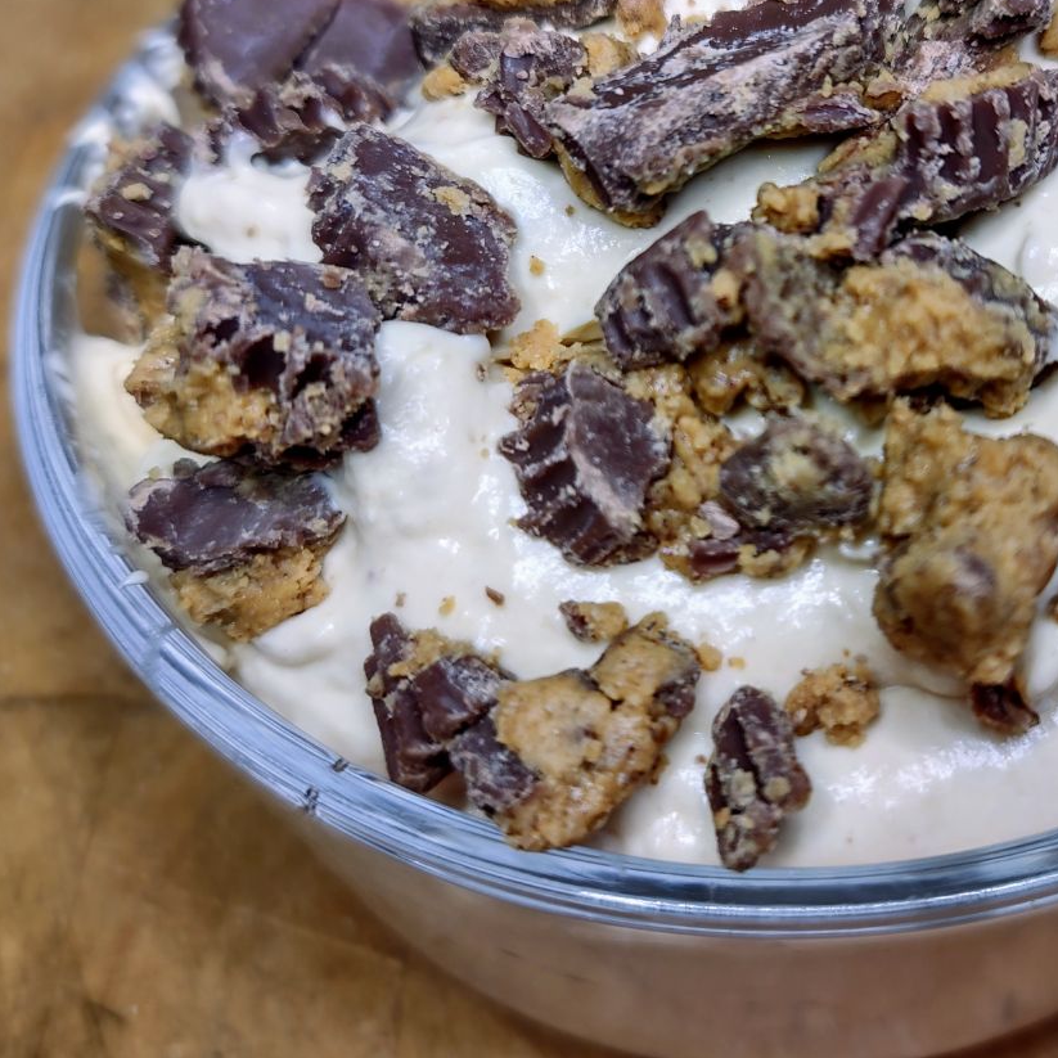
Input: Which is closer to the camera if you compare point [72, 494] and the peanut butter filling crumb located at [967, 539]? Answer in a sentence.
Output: I'd say the peanut butter filling crumb located at [967, 539].
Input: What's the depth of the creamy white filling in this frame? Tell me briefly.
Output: 6.8 in from the camera.
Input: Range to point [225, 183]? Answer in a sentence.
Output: The depth is 7.6 in.
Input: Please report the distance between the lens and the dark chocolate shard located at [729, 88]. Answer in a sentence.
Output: I'd say 7.1 in.
